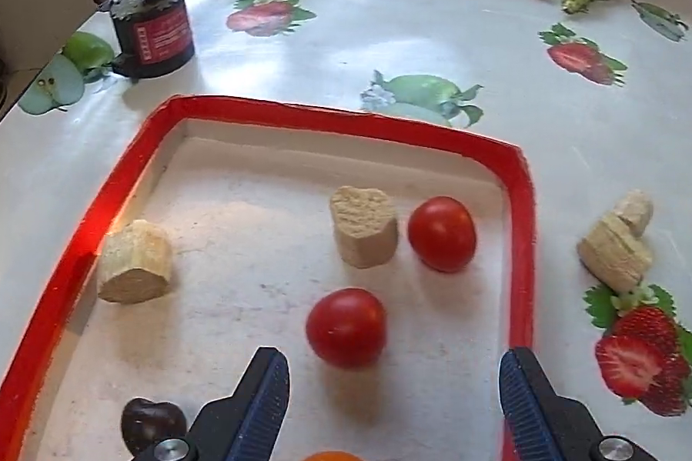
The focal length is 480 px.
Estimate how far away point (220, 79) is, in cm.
30.6
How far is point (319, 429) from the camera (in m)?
0.177
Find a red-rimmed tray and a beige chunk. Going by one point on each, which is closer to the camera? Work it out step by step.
Red-rimmed tray: at (8, 426), depth ≈ 13.8 cm
Beige chunk: at (362, 214), depth ≈ 20.4 cm
Depths: 13.8 < 20.4
Answer: red-rimmed tray
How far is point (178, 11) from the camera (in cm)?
28.5
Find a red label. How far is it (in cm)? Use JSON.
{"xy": [162, 37], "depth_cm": 28.5}
